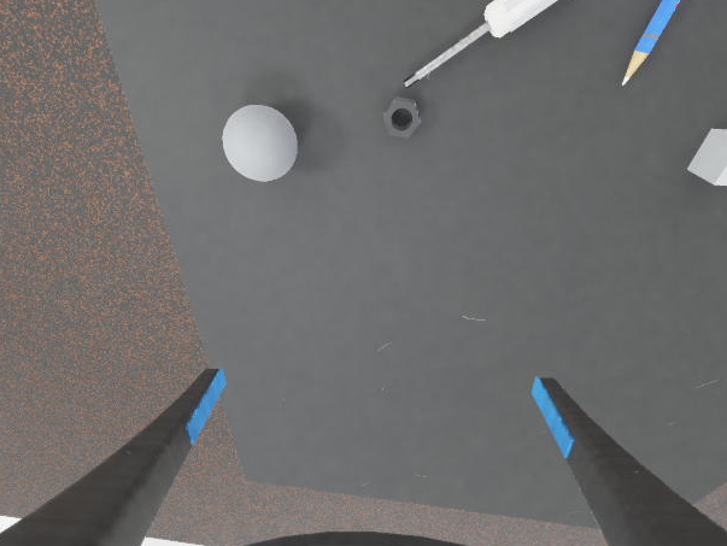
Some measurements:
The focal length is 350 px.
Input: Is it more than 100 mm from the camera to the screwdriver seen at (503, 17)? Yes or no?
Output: Yes.
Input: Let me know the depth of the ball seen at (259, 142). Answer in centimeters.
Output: 25 cm.
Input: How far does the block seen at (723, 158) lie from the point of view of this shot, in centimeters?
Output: 26 cm.
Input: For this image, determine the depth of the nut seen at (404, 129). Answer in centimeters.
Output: 28 cm.
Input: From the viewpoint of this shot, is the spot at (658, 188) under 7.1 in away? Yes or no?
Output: No.
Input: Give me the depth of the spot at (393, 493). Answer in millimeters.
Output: 691 mm.
